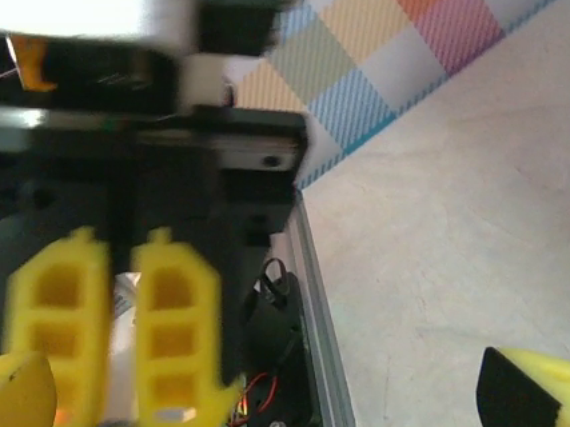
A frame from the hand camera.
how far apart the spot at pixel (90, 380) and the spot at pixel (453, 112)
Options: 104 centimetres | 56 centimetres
56 centimetres
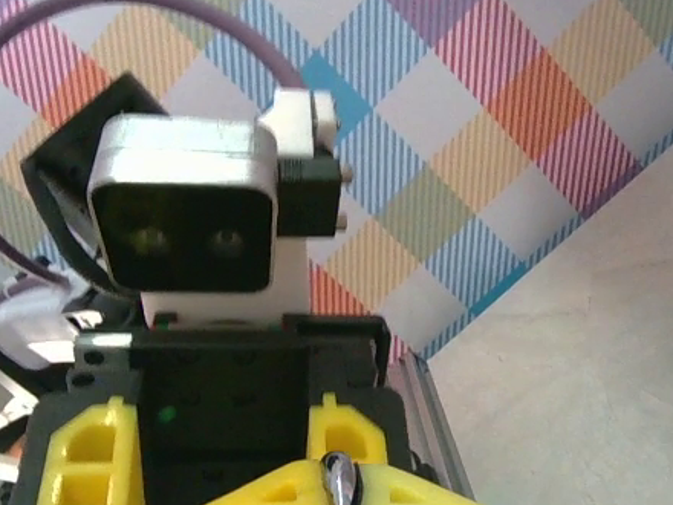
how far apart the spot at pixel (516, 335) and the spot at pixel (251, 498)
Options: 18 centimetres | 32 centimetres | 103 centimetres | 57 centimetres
57 centimetres
